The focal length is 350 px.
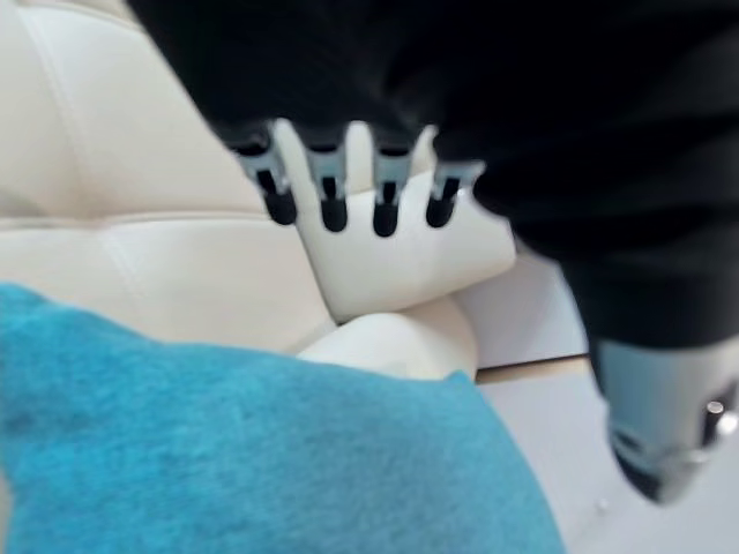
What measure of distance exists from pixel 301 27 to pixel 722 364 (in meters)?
0.137

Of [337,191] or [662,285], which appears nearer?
[662,285]

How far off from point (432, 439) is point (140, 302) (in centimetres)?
30.3

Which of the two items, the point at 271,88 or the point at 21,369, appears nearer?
the point at 271,88

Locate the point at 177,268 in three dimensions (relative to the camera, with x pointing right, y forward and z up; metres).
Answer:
(-0.204, 0.353, 0.020)

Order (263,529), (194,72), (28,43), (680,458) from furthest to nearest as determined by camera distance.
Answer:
(28,43)
(680,458)
(263,529)
(194,72)

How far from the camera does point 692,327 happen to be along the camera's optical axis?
3.25 inches

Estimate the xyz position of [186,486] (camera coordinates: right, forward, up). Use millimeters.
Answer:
(-51, 92, -52)

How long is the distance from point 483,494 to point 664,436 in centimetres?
7.0

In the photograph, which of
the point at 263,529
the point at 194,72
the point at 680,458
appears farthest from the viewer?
the point at 680,458

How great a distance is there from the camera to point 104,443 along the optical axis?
9.6cm

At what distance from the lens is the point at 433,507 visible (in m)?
0.110

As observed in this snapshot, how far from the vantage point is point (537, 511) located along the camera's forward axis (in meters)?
0.132

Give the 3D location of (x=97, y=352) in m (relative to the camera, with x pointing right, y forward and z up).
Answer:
(-0.087, 0.108, -0.020)

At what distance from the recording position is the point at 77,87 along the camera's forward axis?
304 mm

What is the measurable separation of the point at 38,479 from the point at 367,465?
87 mm

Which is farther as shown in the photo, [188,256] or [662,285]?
[188,256]

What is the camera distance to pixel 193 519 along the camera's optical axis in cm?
8.5

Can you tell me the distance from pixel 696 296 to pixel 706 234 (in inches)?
0.70

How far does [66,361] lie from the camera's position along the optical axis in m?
0.105

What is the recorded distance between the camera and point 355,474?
4.28 inches

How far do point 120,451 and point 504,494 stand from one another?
0.122 meters

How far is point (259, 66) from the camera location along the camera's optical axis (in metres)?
0.059
